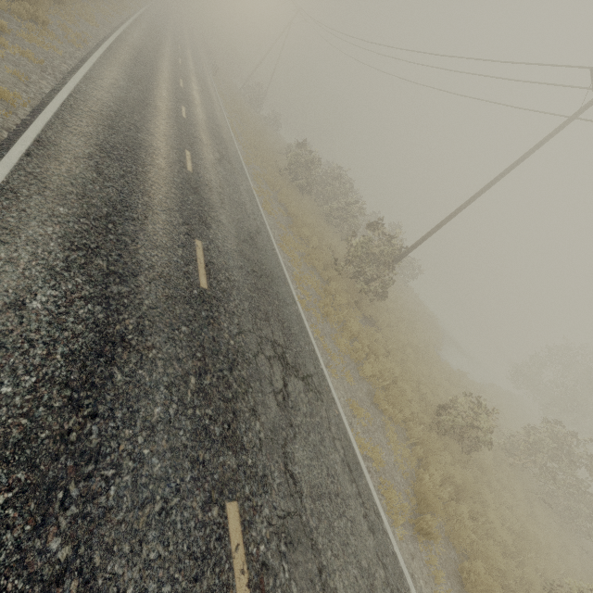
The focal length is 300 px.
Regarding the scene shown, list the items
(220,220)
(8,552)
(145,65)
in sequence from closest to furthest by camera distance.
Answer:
1. (8,552)
2. (220,220)
3. (145,65)

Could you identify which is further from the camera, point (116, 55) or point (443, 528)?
point (116, 55)

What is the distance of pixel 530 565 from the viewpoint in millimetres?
8922

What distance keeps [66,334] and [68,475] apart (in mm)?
1763

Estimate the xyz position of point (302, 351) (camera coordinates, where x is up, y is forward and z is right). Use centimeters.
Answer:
(-145, 780, 16)

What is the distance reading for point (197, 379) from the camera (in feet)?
15.9

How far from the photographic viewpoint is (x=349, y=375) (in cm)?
923

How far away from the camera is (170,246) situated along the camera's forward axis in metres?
6.66

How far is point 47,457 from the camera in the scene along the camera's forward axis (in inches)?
118

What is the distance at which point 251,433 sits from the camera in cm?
488

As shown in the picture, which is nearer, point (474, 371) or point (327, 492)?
point (327, 492)

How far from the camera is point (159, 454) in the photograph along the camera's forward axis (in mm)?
3715

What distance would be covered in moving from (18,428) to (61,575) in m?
1.41

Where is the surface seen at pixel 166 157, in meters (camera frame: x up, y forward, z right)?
(4.51, 9.65, -4.24)

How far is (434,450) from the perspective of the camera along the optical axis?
9.06 metres

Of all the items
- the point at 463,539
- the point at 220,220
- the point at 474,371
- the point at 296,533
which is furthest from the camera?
the point at 474,371

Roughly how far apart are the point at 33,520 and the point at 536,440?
17303mm

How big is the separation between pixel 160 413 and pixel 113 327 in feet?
4.87

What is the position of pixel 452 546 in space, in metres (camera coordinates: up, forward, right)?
(-6.03, 7.16, 3.77)

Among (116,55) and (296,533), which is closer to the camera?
(296,533)

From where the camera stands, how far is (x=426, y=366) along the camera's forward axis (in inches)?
602
